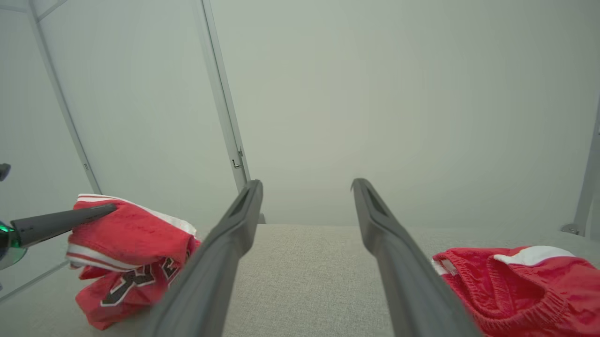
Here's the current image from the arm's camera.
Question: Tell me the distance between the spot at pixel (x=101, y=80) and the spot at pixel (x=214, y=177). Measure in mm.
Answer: About 633 mm.

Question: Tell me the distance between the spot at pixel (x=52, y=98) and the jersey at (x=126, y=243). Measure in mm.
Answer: About 1257 mm.

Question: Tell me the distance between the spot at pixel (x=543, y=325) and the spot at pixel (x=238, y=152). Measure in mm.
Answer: About 784 mm.

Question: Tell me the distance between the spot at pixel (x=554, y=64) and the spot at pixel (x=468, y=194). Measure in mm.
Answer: About 330 mm.

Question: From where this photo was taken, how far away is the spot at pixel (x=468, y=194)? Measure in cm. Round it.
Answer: About 59 cm.

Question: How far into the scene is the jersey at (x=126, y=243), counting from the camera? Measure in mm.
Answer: About 241 mm.

